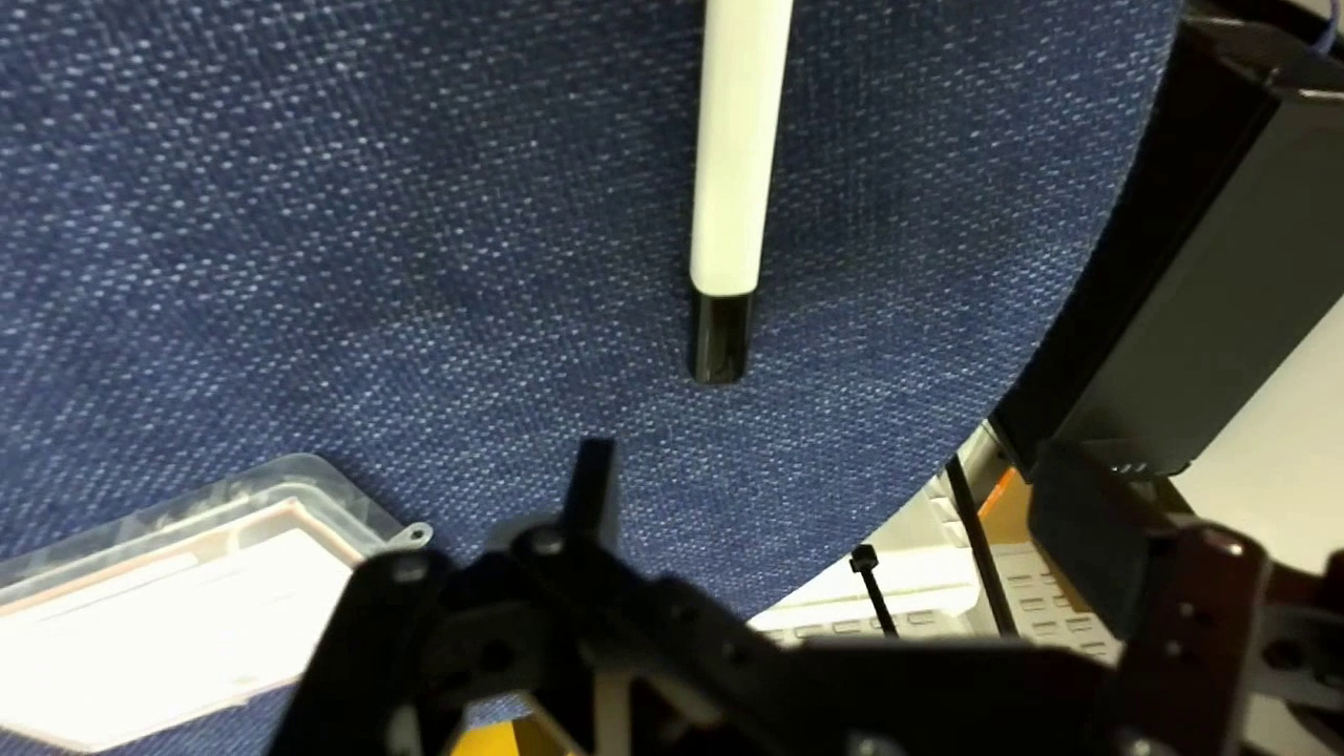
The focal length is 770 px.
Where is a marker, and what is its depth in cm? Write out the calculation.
Location: (738, 159)
Endpoints: (694, 187), (768, 193)
Size in pixels = √((768 − 694)² + (193 − 187)²) = 74 px
Real size ≈ 1.9 cm
Depth = focal length × real size ÷ size in pixels = 770 × 1.9 ÷ 74 = 19.8 cm
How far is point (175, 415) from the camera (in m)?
0.229
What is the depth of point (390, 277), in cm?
20.9
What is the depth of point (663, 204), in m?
0.209
